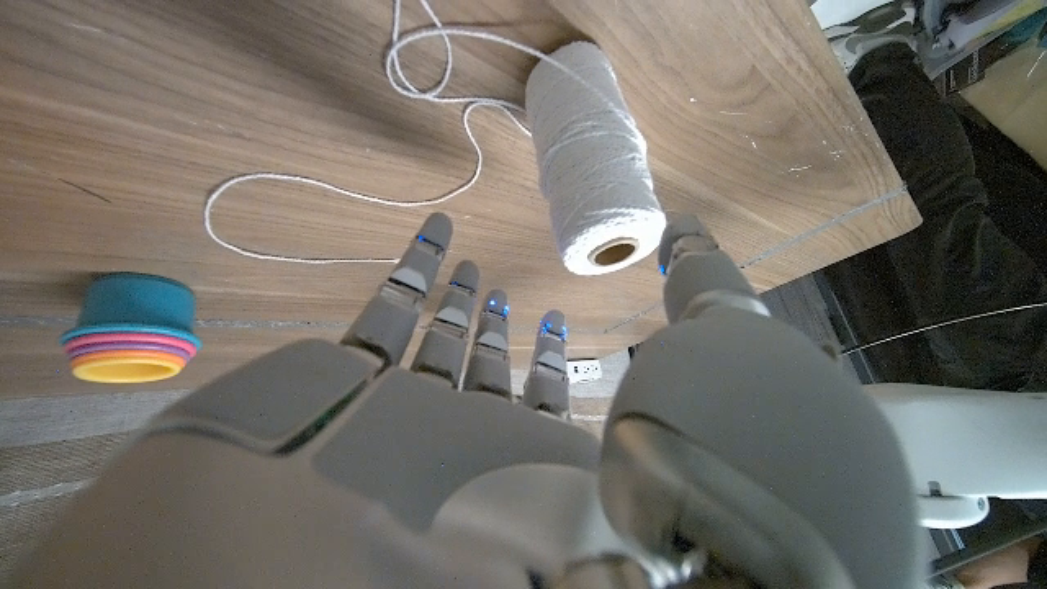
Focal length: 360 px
Prompt: From the viewpoint of someone facing the lens, which side is the spool at (593, 156) on when compared to the stacking cups at (133, 324), right or left?
1) right
2) left
Response: 2) left

Prompt: Hauling the stacking cups at (133, 324) over to the spool at (593, 156), which side of the stacking cups at (133, 324) is the leading side, left or right?
1) left
2) right
Response: 2) right

Prompt: Sorting the spool at (593, 156) and the stacking cups at (133, 324) by pixel row counted from the top, largest first, which ends up first in the list: the spool at (593, 156) or the stacking cups at (133, 324)?
1) the spool
2) the stacking cups
Response: 2) the stacking cups

Prompt: Would the stacking cups at (133, 324) have a smaller row number than the spool at (593, 156) in an image array where row 0 is the top?
1) yes
2) no
Response: 2) no

Prompt: Using a camera frame where z increases straight out from the lens, is the z value of the spool at (593, 156) larger than that of the stacking cups at (133, 324)?
1) no
2) yes
Response: 1) no

